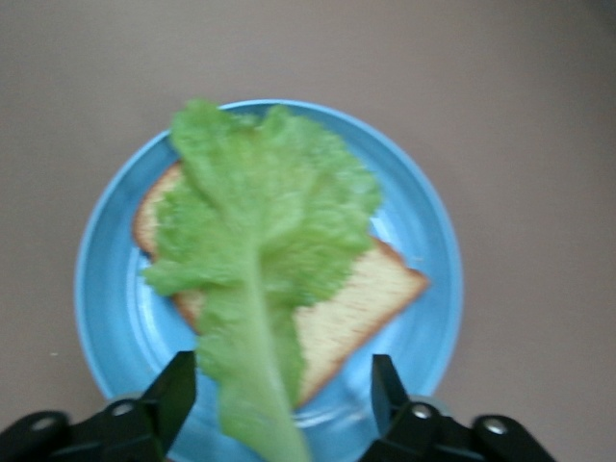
Which is nearest the camera out of point (252, 412) and point (123, 333)? Return JSON.
Answer:
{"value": "point (252, 412)"}
Camera distance of point (508, 136), in millimeters? No need to be exact. Return JSON.
Answer:
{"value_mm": 257}
depth of point (113, 225)
In millimeters, please. No need to be exact. Return JSON.
Answer:
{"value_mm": 195}
Which is the closer of the two, point (36, 380) or point (536, 95)? Return JSON.
Answer:
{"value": "point (36, 380)"}
Estimate depth: point (39, 53). In millimeters, please. No need to be exact. Return JSON.
Answer:
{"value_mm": 232}
how far away is point (252, 412) from point (123, 333)
In millimeters, please. No need to be exact. Return JSON.
Answer:
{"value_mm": 85}
